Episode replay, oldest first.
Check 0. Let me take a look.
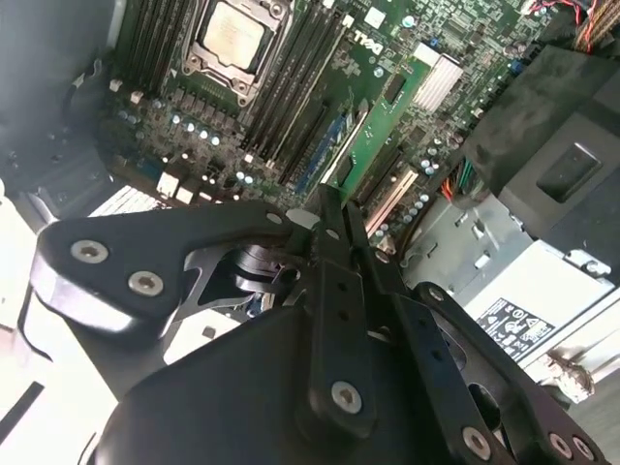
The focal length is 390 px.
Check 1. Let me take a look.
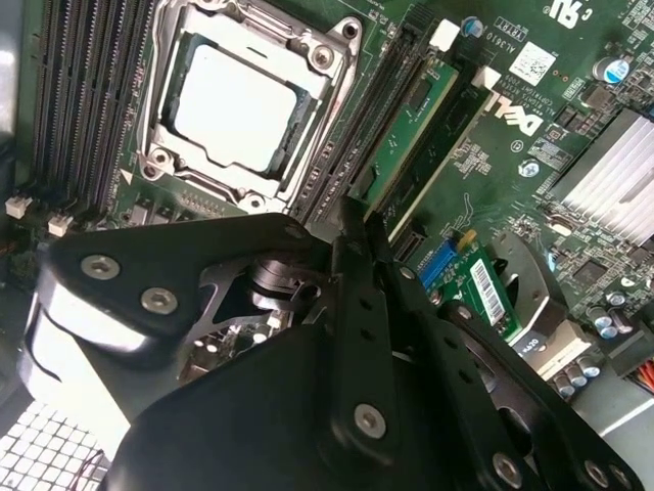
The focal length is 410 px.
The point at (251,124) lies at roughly 167 mm from the camera.
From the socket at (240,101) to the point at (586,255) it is 173 mm.
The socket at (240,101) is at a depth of 162 mm.
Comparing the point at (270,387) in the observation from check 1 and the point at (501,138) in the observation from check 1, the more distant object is the point at (501,138) in the observation from check 1.
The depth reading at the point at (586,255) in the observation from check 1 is 191 mm.
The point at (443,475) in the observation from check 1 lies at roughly 67 mm from the camera.
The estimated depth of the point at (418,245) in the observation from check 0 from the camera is 372 mm.
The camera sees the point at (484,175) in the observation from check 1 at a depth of 176 mm.
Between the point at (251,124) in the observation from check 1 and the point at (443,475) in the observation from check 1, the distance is 142 mm.
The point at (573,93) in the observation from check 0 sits 232 mm from the camera.
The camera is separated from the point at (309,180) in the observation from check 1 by 183 mm.
